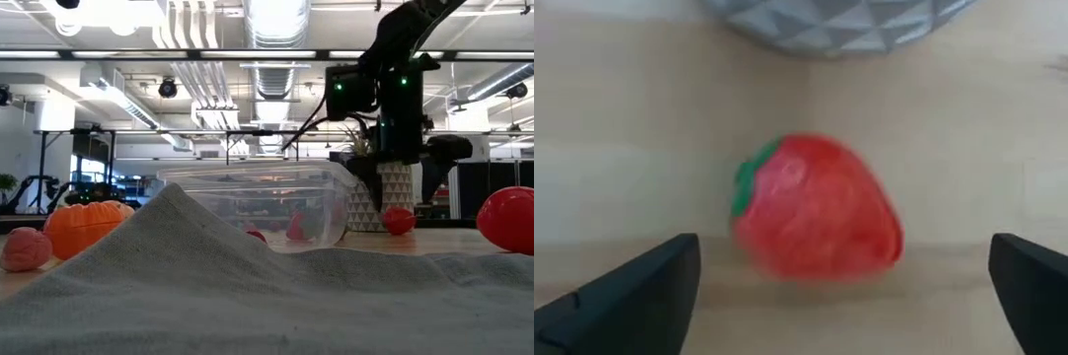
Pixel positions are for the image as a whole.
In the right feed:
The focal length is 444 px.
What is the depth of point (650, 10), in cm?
14.9
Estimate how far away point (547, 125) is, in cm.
14.1
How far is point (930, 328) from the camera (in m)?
0.16
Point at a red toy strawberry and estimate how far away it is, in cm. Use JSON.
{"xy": [817, 222], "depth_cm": 11.4}
